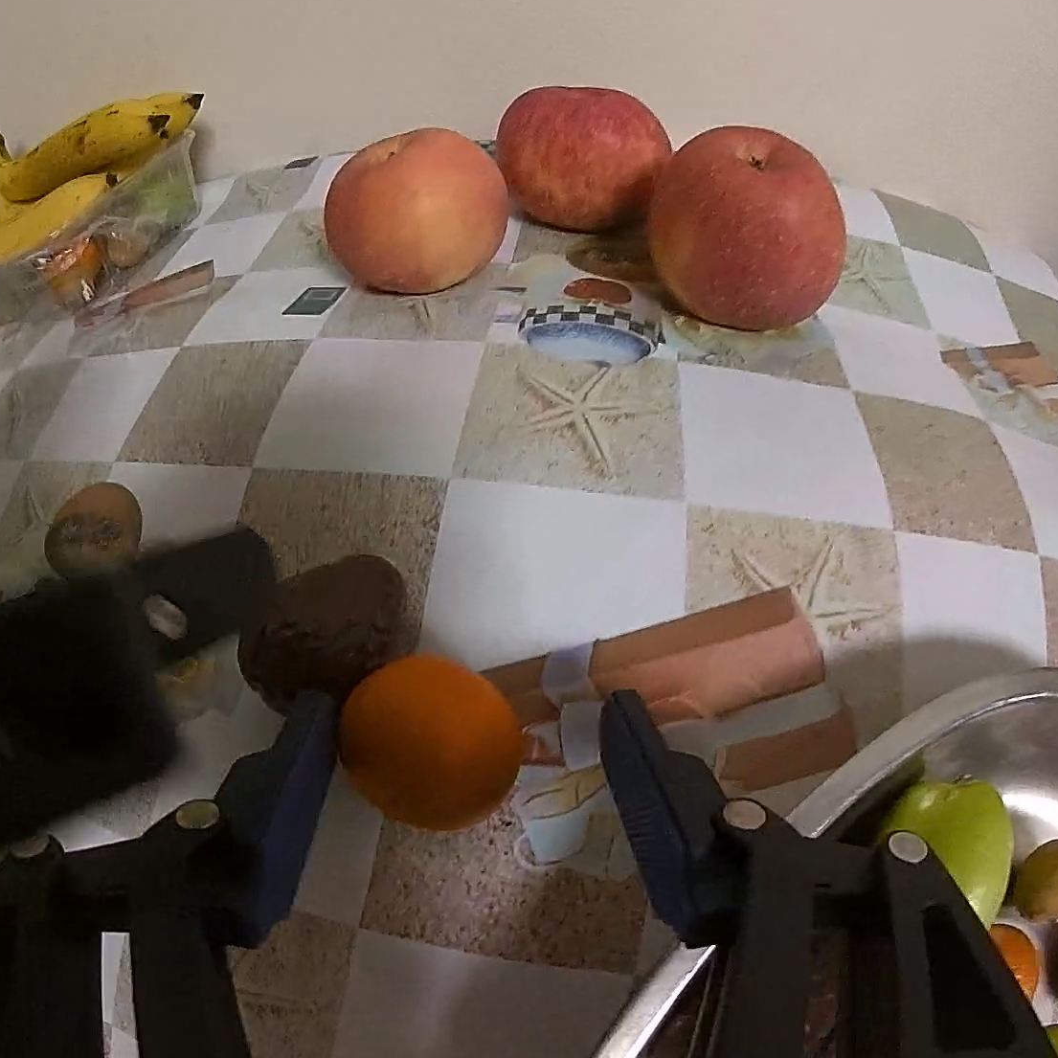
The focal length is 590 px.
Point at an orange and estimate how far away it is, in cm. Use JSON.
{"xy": [431, 747], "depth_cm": 10.7}
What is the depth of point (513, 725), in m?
0.12
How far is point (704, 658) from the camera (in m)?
0.14
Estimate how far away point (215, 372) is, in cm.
21.2
